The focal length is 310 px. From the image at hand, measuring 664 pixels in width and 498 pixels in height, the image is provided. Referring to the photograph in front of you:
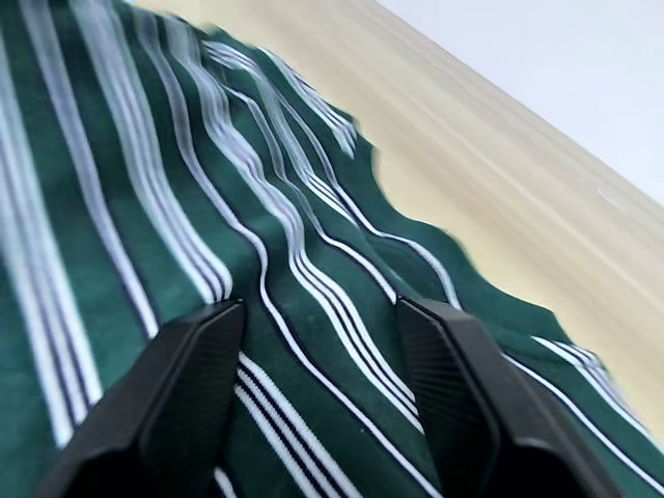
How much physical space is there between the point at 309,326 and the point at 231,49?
0.140m

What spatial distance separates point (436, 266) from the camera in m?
0.140

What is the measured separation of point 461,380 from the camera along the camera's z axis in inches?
2.42

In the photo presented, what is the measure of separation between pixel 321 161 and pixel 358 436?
12.4 centimetres

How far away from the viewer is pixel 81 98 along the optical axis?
0.096m

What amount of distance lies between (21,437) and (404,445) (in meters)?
0.092

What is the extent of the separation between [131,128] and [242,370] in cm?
8.7

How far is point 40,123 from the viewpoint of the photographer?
8.8 cm

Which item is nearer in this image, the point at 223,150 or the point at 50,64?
the point at 50,64

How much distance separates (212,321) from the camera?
7.7cm

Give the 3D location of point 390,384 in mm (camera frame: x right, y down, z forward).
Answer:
(17, 32, 89)

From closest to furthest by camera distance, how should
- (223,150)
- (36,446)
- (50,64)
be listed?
1. (36,446)
2. (50,64)
3. (223,150)

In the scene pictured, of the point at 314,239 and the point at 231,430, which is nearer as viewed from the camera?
the point at 231,430

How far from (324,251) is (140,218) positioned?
6.1 cm

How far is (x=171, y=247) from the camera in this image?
0.095 meters

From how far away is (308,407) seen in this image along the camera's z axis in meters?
0.085

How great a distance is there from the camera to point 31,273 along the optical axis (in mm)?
85

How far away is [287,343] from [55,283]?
65 mm

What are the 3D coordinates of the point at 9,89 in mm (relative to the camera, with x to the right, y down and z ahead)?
(-93, -52, 88)

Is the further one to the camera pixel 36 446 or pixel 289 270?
pixel 289 270

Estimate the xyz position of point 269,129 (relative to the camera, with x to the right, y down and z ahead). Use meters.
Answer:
(-0.029, -0.067, 0.152)

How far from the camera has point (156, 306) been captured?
0.289 feet

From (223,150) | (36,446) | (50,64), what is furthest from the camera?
(223,150)
